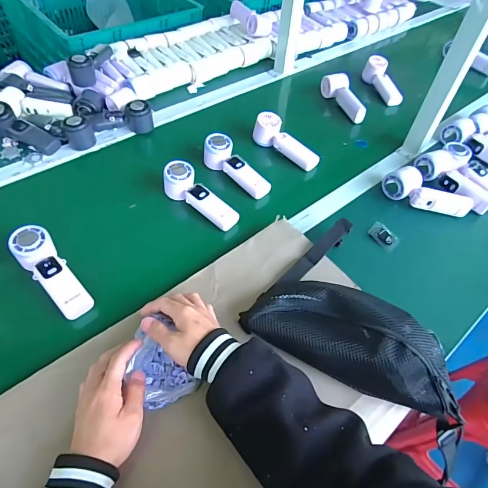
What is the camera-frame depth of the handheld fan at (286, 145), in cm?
79.0
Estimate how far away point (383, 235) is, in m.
0.67
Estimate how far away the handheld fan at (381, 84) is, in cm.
99.1
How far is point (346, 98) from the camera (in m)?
0.89
